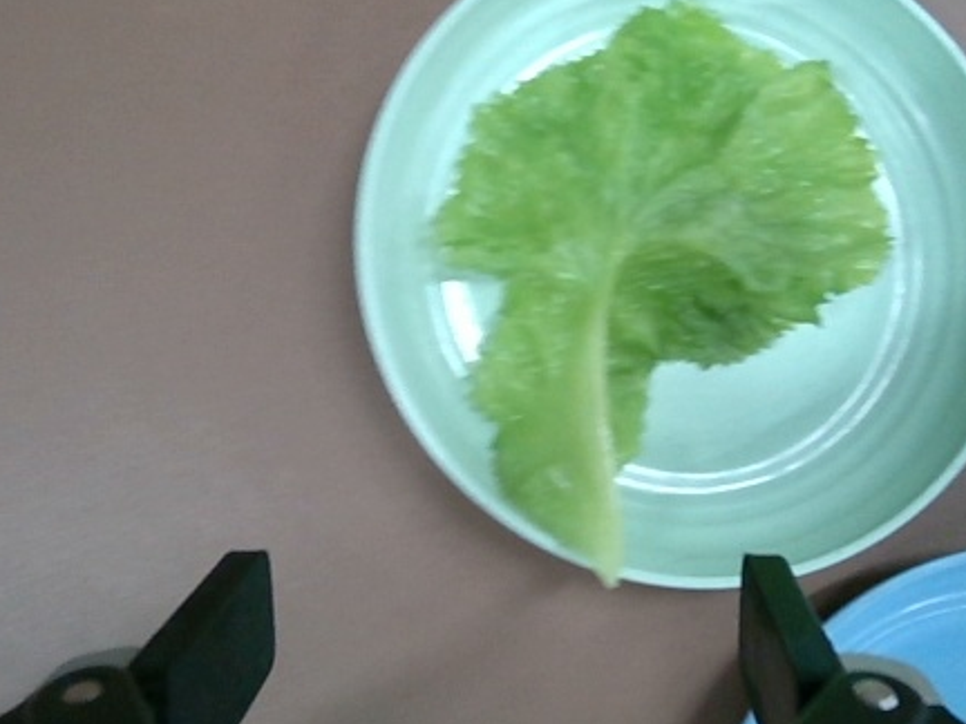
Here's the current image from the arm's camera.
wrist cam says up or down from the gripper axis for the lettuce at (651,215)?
Up.

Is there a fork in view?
No, there isn't.

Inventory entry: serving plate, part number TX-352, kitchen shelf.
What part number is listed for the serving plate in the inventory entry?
TX-352

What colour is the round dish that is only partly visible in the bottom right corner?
Blue

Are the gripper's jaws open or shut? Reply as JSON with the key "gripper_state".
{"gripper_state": "open"}

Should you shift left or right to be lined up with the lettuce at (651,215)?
Right.

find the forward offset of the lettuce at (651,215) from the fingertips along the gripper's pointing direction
9.5 centimetres.

